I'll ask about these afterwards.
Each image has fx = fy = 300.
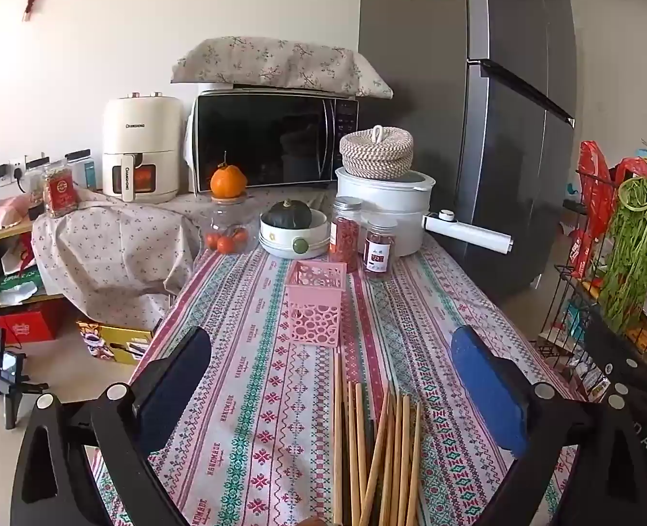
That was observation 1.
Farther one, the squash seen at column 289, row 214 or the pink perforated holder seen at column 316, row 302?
squash
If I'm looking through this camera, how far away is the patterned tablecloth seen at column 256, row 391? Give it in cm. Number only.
33.5
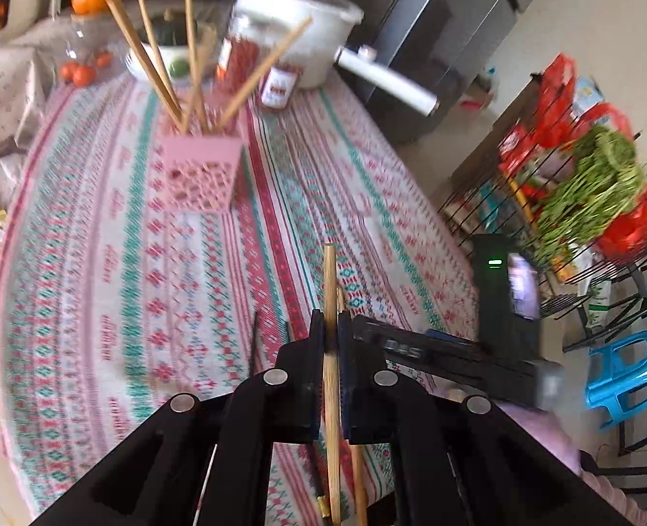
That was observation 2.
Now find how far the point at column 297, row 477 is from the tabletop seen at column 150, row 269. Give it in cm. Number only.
22.0
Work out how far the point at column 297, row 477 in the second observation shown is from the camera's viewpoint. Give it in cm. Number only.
19.2
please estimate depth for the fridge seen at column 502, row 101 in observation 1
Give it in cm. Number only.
60.2
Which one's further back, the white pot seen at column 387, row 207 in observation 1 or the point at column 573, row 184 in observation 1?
point at column 573, row 184 in observation 1
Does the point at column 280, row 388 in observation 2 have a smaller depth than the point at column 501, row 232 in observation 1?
yes
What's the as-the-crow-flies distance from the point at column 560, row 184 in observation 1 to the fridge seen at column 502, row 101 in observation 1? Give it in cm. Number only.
69.8
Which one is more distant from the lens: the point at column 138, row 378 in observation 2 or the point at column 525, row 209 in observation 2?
point at column 525, row 209 in observation 2
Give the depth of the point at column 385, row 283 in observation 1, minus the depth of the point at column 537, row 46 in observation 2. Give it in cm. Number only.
-96.5
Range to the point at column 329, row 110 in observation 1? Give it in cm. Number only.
74.2
